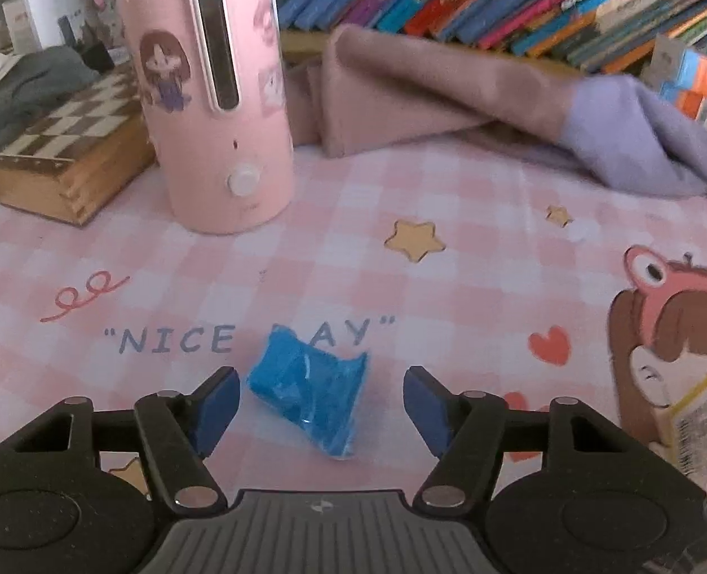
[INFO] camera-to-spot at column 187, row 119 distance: 7 inches.
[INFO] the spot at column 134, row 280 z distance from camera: 9 inches.
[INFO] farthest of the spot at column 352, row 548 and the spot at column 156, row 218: The spot at column 156, row 218.
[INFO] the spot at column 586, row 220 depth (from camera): 10 inches.
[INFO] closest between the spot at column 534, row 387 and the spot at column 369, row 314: The spot at column 534, row 387.
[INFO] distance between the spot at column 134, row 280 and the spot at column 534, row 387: 9 inches.
